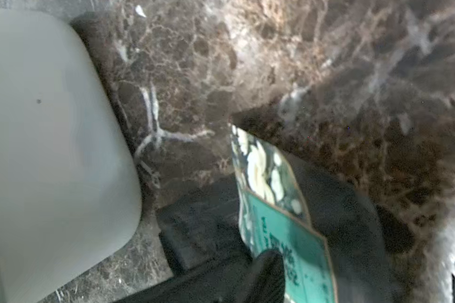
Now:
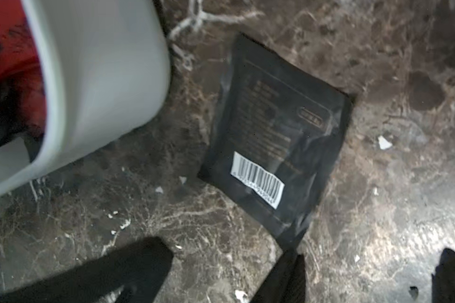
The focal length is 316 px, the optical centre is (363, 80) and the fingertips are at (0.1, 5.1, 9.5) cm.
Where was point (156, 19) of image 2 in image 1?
[120, 139]
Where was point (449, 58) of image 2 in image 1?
[412, 193]
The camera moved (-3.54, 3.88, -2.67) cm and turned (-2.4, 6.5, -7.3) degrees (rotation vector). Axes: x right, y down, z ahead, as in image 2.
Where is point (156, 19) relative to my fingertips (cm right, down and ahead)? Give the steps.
Match in image 1: (120, 139)
Lens distortion: small
Corrected for the turn = (120, 139) rotated by (2.4, -6.5, 7.3) degrees = (53, 94)
Shift in x = 53 − 156 = -103 px
Pixels from centre = 53 − 363 = -310 px
Depth = (focal length × move right − pixels from centre × move ahead) / shift = (316 × (-3.54) − (-310) × (-2.67)) / (-103) = (-1118.64 − 827.7) / (-103) = -1946.34 / (-103) = 18.9 cm
Right of the camera ≈ -12.5 cm
Down from the camera ≈ -3.4 cm
From the fingertips = (right, down, depth) − fingertips = (-12.5, -3.4, 18.9) − (0.1, 5.1, 9.5) = (-12.6, -8.5, 9.4) cm
Is that point where the fingertips would close? no
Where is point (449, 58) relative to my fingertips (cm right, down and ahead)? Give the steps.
Match in image 1: (412, 193)
Lens distortion: small
Corrected for the turn = (412, 193) rotated by (2.4, -6.5, 7.3) degrees = (362, 180)
Shift in y = 180 − 58 = 122 px
Pixels from centre = 180 − 80 = 100 px
Depth = (focal length × move down − pixels from centre × move ahead) / shift = (316 × 3.88 − 100 × (-2.67)) / 122 = (1226.08 − (-267)) / 122 = 1493.08 / 122 = 12.2 cm
Right of the camera = (x − centre x) × depth / focal length = (449 − 363) × 12.2 / 316 = 3.3 cm
Down from the camera = (y − centre y) × depth / focal length = (58 − 80) × 12.2 / 316 = -0.8 cm
From the fingertips = (right, down, depth) − fingertips = (3.3, -0.8, 12.2) − (0.1, 5.1, 9.5) = (3.2, -5.9, 2.7) cm
Is that point where the fingertips would close? no
